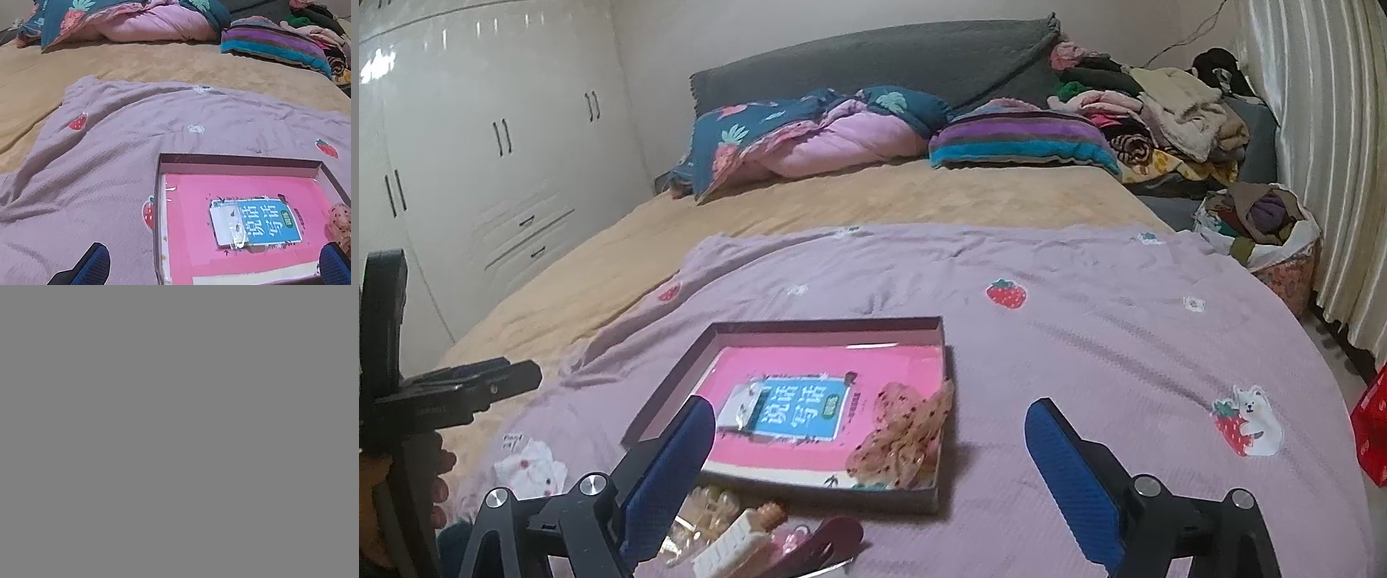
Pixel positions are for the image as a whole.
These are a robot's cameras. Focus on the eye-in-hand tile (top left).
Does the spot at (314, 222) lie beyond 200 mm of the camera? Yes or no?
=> Yes.
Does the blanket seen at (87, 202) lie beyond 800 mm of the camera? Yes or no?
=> No.
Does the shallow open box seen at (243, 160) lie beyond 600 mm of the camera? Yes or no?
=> No.
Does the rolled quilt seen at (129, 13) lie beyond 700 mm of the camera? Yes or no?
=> Yes.
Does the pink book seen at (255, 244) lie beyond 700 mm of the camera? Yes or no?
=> No.
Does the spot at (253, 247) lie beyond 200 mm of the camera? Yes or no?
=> Yes.
